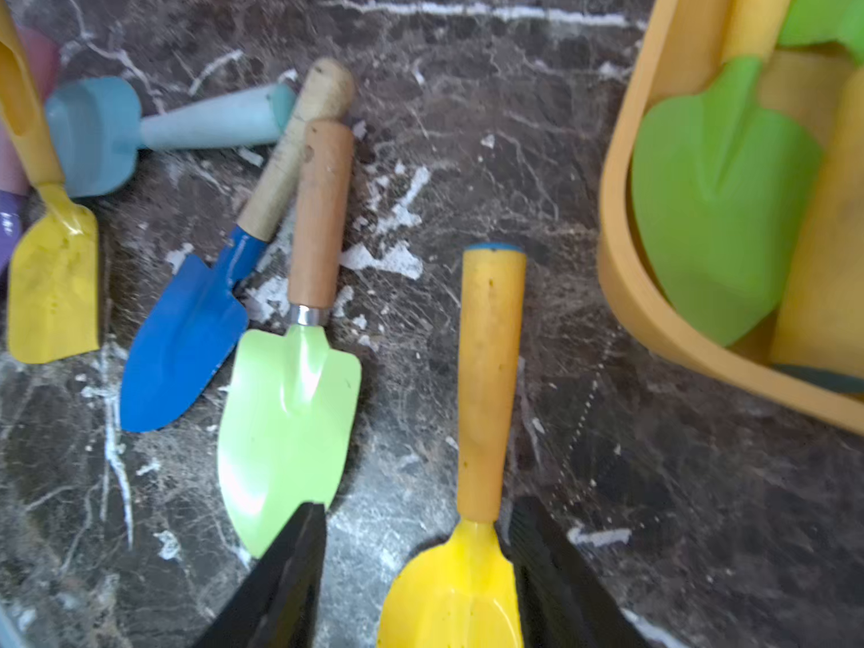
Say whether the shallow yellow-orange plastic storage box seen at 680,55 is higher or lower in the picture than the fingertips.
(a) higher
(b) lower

(a)

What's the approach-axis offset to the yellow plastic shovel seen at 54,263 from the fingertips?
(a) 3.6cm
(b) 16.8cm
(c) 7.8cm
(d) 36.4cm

(b)

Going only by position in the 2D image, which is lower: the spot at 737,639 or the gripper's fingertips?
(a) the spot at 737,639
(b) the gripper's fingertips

(a)

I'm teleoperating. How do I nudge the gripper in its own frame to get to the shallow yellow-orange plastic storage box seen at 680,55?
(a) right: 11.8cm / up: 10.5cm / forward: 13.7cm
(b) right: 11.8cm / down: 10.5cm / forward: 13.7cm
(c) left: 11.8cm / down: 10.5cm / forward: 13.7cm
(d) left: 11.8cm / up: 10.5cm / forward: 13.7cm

(a)

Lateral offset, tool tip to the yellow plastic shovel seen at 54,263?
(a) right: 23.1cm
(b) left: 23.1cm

(b)

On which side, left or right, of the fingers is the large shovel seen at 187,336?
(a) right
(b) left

(b)

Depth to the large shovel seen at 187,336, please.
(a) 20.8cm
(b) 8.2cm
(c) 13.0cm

(a)

